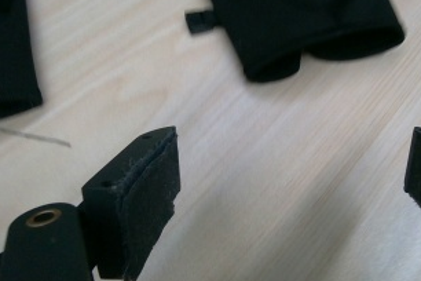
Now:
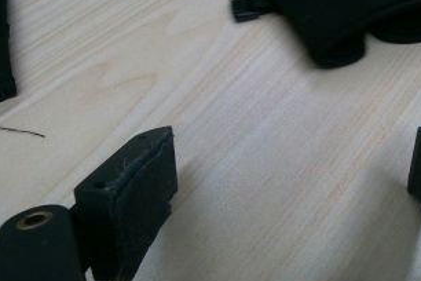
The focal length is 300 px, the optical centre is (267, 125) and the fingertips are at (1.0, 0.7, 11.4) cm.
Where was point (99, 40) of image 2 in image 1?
[115, 55]
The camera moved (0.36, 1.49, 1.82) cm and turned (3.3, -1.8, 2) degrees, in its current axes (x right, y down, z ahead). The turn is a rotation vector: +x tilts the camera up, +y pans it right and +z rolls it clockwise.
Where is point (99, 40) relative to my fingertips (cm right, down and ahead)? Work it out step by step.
In image 1: (115, 55)
Lens distortion: small
Corrected for the turn = (115, 55) rotated by (-3.3, 1.8, -2) degrees = (126, 79)
Shift in y = 79 - 40 = 39 px
Pixels from centre = 79 - 125 = -46 px
Depth = (focal length * move down - pixels from centre * move ahead) / shift = (300 * 1.49 - (-46) * 1.82) / 39 = (447 - (-83.72)) / 39 = 530.72 / 39 = 13.6 cm
Right of the camera = (x - centre x) * depth / focal length = (99 - 267) * 13.6 / 300 = -7.6 cm
Down from the camera = (y - centre y) * depth / focal length = (40 - 125) * 13.6 / 300 = -3.9 cm
From the fingertips = (right, down, depth) - fingertips = (-7.6, -3.9, 13.6) - (1.0, 0.7, 11.4) = (-8.6, -4.6, 2.2) cm
Between the fingers? no
